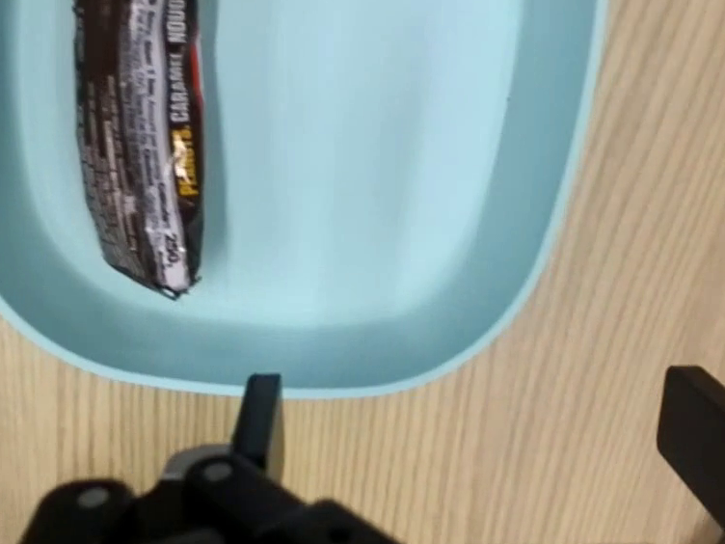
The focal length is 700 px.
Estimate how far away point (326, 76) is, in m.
0.228
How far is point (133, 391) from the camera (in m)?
0.257
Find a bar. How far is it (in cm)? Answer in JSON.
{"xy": [141, 134], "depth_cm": 19.8}
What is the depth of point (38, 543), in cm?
9.5
